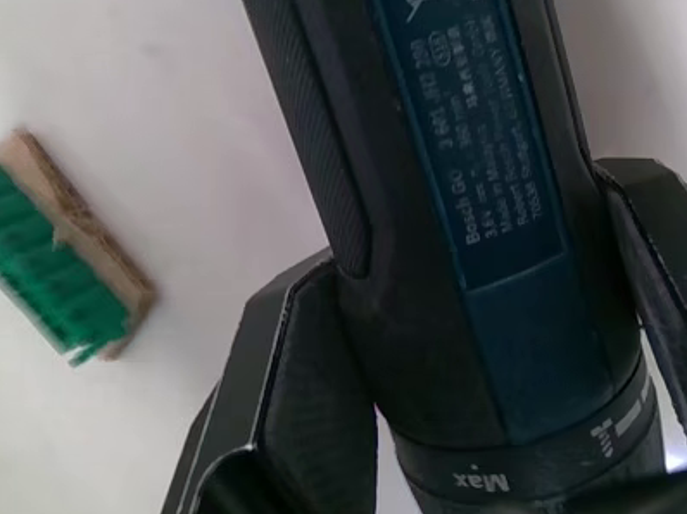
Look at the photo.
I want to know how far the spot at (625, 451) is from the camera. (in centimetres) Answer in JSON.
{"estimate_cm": 8.4}
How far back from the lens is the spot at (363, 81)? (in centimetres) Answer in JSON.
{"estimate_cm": 6.5}
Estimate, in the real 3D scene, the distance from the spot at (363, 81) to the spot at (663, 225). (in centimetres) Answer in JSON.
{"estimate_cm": 3.4}
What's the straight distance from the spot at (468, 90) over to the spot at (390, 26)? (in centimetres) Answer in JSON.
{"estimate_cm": 1.0}
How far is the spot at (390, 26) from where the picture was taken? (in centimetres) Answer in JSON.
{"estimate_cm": 6.3}
